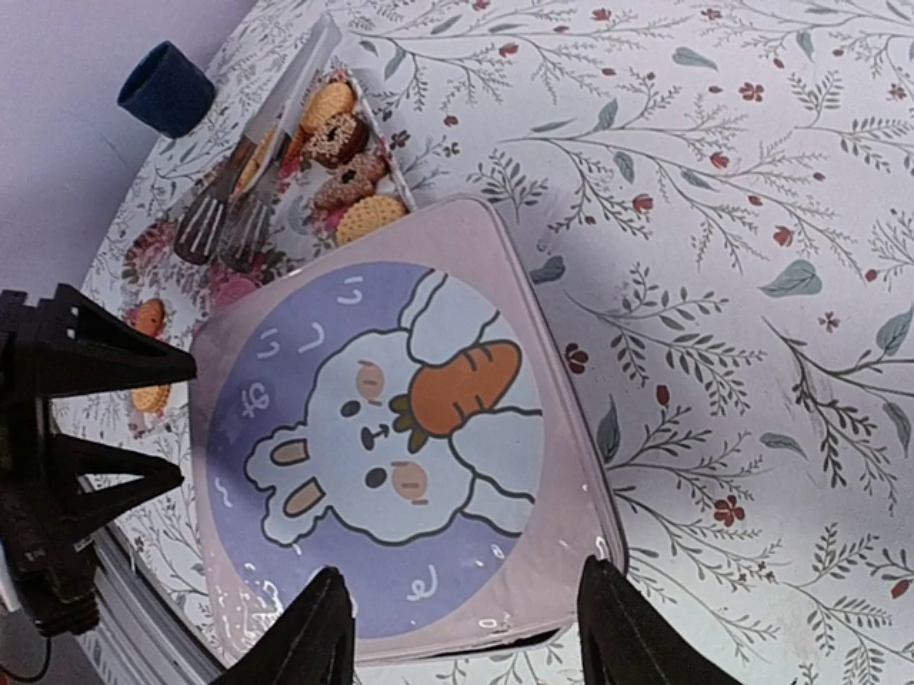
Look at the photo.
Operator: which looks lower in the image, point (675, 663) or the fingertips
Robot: point (675, 663)
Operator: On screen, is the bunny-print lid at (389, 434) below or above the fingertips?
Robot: above
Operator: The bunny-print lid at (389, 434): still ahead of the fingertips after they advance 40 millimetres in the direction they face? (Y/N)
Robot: Y
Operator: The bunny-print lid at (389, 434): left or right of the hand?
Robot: left
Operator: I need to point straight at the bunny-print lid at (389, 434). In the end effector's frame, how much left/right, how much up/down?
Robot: 28 millimetres to the left and 26 millimetres down
